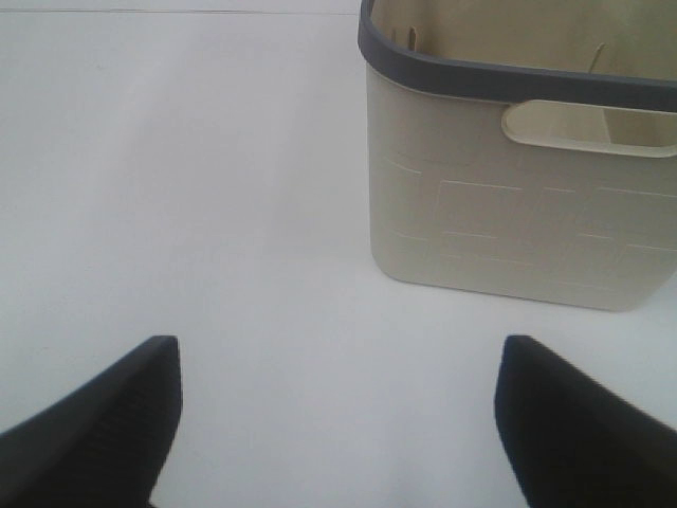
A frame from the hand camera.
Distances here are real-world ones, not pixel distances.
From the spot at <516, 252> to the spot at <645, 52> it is 22.9 centimeters.
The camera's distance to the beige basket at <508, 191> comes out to 31.2 centimeters.
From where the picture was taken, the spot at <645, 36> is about 44.9 centimeters away.
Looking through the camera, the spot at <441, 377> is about 37.1 centimeters away.
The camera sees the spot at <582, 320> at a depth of 40.0 centimeters.
